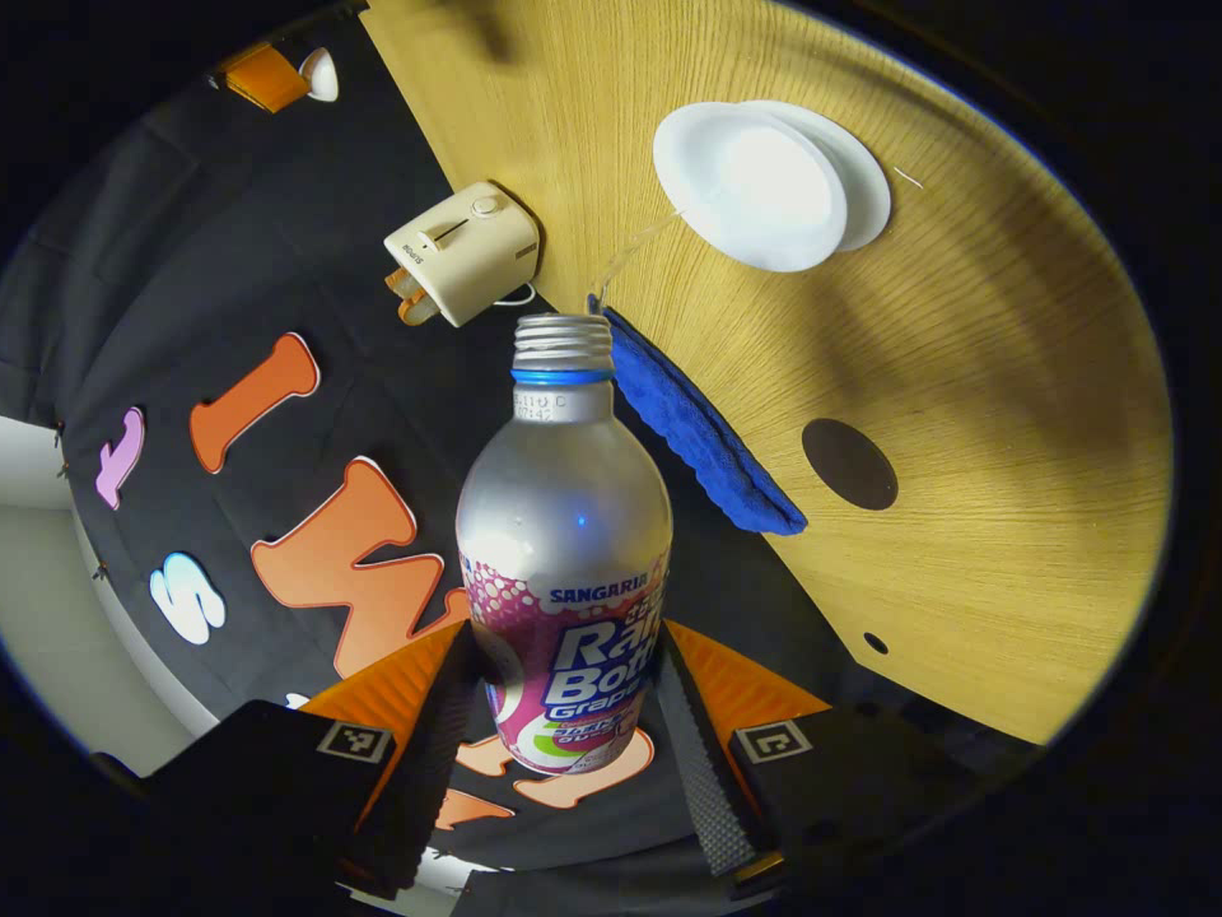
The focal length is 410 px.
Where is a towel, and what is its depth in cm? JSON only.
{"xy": [667, 399], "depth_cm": 43.4}
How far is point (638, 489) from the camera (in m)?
0.092
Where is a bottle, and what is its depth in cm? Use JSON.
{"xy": [565, 504], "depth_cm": 8.6}
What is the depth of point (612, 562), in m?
0.086
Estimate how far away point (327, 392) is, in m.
0.556
